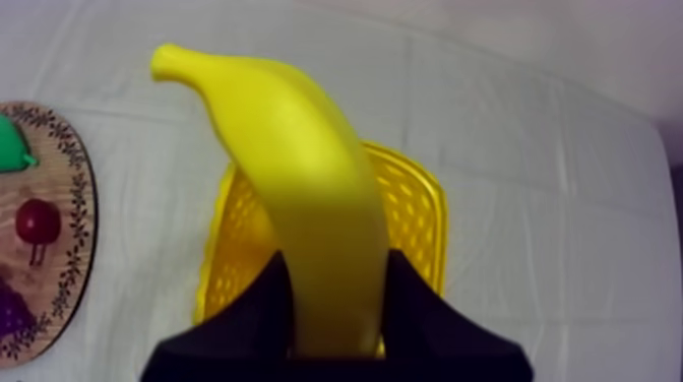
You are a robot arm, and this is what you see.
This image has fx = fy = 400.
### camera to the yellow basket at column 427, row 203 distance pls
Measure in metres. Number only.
0.332

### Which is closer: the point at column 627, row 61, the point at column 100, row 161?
point at column 100, row 161

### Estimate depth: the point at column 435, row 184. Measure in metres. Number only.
0.321

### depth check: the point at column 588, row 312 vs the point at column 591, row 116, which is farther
point at column 591, row 116

